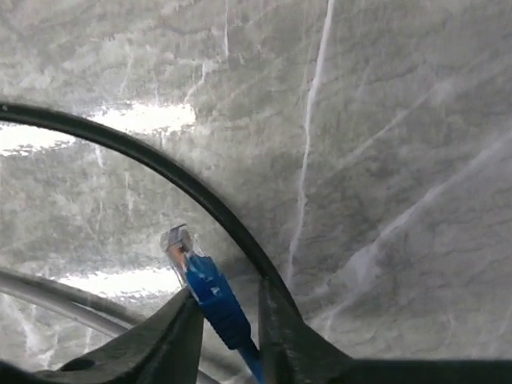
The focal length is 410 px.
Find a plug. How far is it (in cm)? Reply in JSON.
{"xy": [200, 275], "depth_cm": 12.2}
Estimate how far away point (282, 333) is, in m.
0.09
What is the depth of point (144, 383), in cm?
6.6
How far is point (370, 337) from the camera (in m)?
0.17
